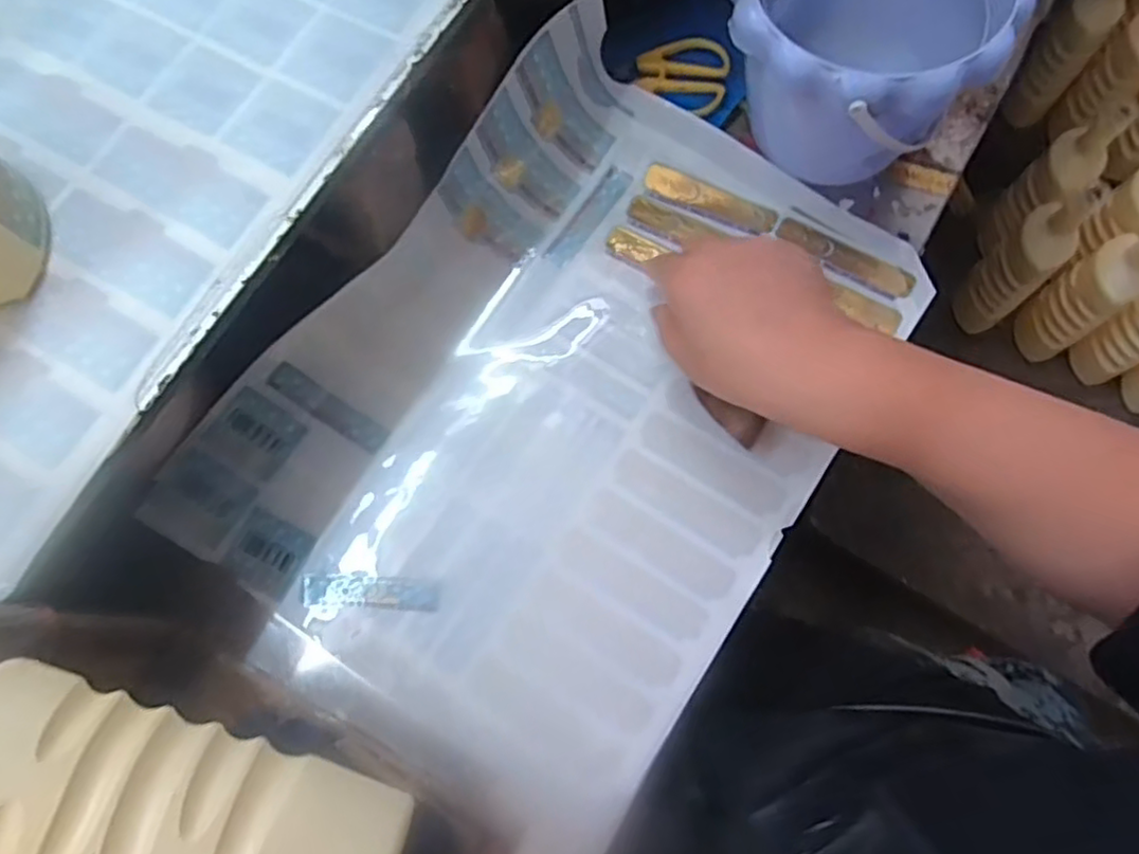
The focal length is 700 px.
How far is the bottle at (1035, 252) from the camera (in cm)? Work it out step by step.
Opposite edges: (956, 323), (1100, 191)
Physical size ≈ 25.4 cm
Size in the image = √((1100 - 956)² + (323 - 191)²) = 195 px
Distance = focal length × physical size / size in the image = 700 × 25.4 / 195 = 91.2 cm
